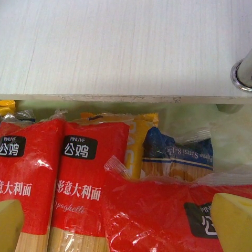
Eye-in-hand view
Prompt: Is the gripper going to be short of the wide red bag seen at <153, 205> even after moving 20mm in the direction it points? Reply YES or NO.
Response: YES

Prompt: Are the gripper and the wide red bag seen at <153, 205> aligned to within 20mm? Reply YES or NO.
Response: NO

